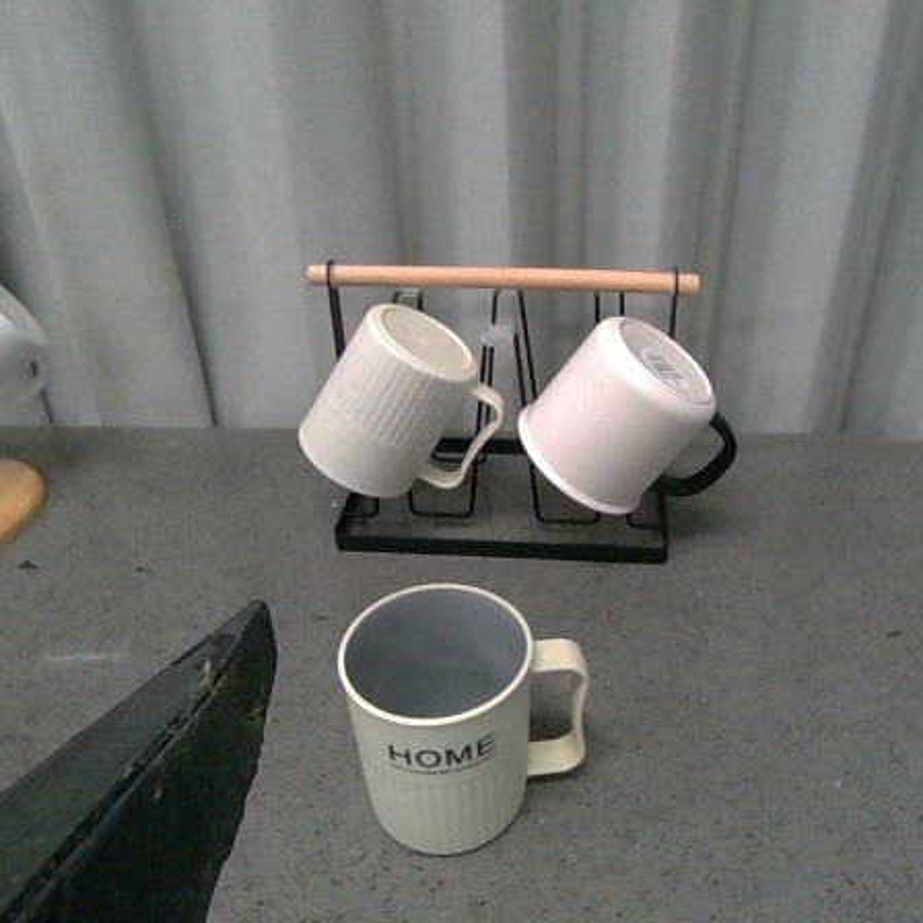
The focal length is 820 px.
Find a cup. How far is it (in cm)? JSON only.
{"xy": [452, 720], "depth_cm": 32.1}
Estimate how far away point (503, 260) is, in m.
0.62
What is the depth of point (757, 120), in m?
0.61
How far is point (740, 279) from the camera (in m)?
0.67
